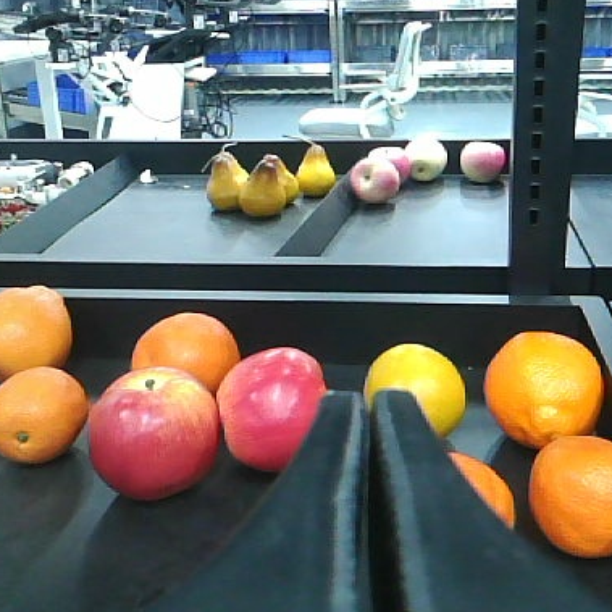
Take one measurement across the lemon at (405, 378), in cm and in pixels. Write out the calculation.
Actual span ≈ 8.0 cm
Edge pixels: (372, 364), (465, 405)
Apparent span = √((465 - 372)² + (405 - 364)²) = 102 px
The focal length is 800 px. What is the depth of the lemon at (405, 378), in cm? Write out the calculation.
Distance = focal length · actual span / apparent span = 800 · 8.0 / 102 = 62.7 cm
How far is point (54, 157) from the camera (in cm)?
157.6
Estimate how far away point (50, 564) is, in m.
0.53
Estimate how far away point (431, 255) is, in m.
1.11
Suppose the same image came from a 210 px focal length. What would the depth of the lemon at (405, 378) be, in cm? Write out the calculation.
Distance = focal length · actual span / apparent span = 210 · 8.0 / 102 = 16.5 cm
